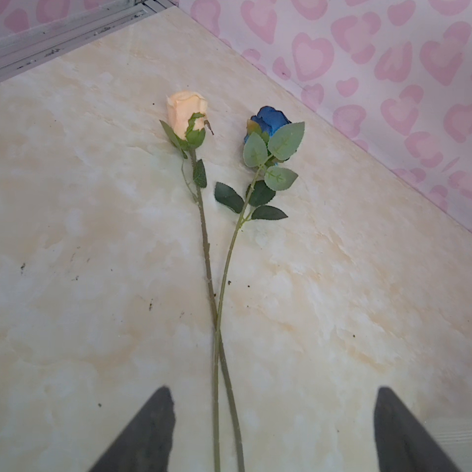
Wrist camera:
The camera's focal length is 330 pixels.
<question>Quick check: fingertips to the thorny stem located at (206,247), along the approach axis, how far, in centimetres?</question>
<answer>Around 21.6 cm.</answer>
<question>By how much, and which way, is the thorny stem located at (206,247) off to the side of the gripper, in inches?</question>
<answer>Left by 2.3 in.</answer>
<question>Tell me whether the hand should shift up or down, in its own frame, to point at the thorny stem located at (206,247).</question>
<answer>Down.</answer>
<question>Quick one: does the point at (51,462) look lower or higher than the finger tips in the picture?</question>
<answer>Lower.</answer>
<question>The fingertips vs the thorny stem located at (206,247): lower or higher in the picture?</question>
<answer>Lower.</answer>
